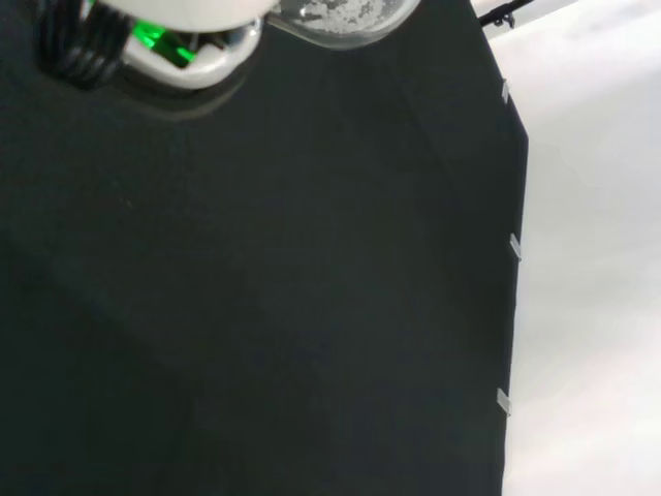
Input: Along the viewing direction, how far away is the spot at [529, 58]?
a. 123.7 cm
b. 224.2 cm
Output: a
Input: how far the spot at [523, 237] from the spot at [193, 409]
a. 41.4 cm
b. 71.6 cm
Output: b
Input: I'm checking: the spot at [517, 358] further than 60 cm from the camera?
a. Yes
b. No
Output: a
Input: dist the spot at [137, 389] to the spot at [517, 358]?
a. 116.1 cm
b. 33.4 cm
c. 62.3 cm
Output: c
